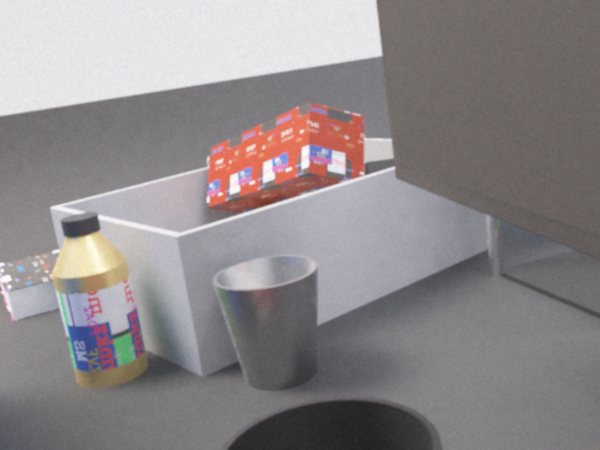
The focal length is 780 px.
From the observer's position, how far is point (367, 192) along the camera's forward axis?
733mm

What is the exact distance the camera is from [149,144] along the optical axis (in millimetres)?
2254

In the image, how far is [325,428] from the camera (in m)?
0.34

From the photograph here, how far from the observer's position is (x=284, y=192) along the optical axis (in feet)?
2.67

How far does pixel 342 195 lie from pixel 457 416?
259 millimetres

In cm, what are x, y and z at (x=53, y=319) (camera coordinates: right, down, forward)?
(-26.3, 10.1, 83.8)

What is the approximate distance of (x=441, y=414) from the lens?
523 millimetres

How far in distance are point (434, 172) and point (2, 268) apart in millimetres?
638

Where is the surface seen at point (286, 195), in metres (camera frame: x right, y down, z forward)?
(-0.014, -0.031, 0.828)

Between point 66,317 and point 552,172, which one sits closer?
point 552,172

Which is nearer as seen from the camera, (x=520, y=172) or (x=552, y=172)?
(x=552, y=172)

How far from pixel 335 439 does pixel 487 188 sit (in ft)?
0.53

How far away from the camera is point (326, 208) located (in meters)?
0.70

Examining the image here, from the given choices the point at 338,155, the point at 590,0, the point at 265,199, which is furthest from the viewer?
the point at 265,199

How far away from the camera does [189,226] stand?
90.9 centimetres

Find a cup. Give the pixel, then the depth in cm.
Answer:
(272, 319), 57.1 cm

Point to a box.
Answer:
(286, 158)

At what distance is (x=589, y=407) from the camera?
50.4 cm

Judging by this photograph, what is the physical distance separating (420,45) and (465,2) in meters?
0.07

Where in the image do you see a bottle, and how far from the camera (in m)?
[97,306], 0.631 m
